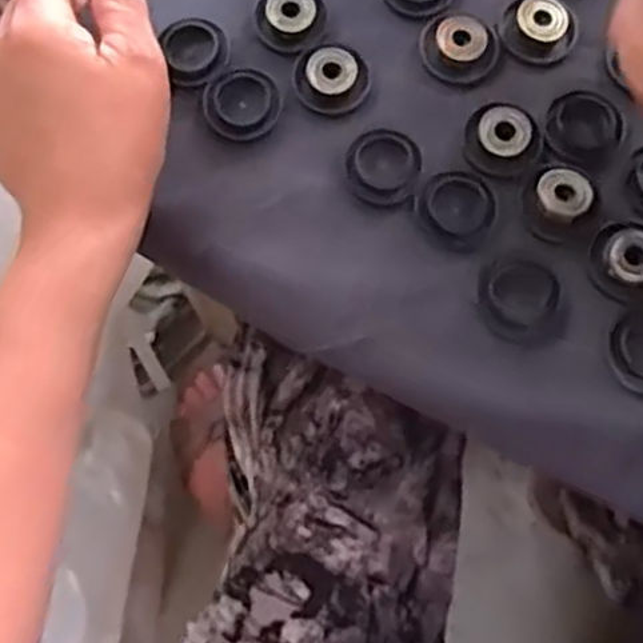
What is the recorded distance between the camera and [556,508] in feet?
2.57

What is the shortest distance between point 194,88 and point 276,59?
3.9 cm

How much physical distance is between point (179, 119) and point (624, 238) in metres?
0.19

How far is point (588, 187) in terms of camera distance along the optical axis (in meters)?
0.38

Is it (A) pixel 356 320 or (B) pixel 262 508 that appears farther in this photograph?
(B) pixel 262 508

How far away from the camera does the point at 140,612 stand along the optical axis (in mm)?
757

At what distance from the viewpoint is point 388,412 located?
0.45 meters

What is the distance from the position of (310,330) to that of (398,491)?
10.7 centimetres

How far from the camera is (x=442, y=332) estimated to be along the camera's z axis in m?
0.39

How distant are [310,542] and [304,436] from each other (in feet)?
0.15

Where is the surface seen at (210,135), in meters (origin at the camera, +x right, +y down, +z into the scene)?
(-0.048, -0.080, 0.398)

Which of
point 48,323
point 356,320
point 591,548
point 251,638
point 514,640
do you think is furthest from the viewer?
point 514,640

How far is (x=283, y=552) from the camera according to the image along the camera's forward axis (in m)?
0.46

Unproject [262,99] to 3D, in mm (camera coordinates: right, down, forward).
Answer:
(-26, -96, 396)

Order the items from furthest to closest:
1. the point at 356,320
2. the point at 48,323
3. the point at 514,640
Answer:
the point at 514,640 > the point at 356,320 > the point at 48,323

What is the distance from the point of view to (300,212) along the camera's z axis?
1.288ft

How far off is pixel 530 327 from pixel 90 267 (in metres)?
0.17

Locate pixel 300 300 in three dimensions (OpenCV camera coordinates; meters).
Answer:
(-0.009, -0.009, 0.387)

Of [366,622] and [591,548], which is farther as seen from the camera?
[591,548]

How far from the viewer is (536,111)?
40.0cm

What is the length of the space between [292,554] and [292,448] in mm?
47

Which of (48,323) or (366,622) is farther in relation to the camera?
(366,622)

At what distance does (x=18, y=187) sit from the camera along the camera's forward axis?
0.37 meters
